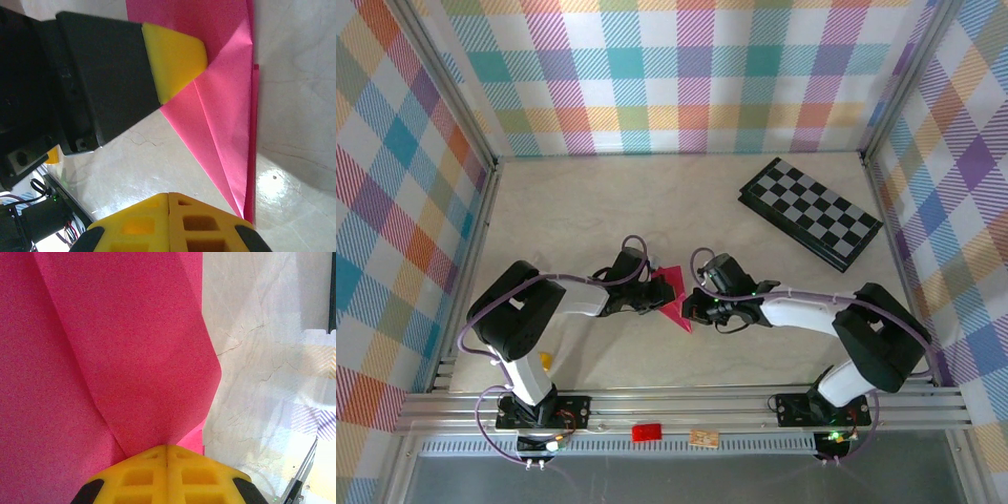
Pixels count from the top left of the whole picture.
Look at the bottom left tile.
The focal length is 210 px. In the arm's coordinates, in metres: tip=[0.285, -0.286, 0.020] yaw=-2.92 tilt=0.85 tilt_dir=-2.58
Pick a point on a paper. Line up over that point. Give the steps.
Paper: at (131, 357)
Spot straight below the gripper: (161, 454)
Error right in the picture ~ -0.017 m
Error up in the picture ~ 0.046 m
Picture right, in the arm's axes = (cos(yaw), sin(yaw)) = (cos(-2.92), sin(-2.92)) = (-0.976, -0.220)
Picture up, in the arm's axes = (-sin(yaw), cos(yaw)) = (0.220, -0.976)
Move = error right * picture right + error up * picture up = -0.017 * (-0.976, -0.220) + 0.046 * (0.220, -0.976) = (0.027, -0.041) m
New position = tip + move = (0.285, -0.286) + (0.027, -0.041) = (0.312, -0.327) m
Length of the move = sqrt(0.027**2 + (-0.041)**2) = 0.049 m
Lined up before the move (within 0.02 m)? 0.049 >= 0.02, so no
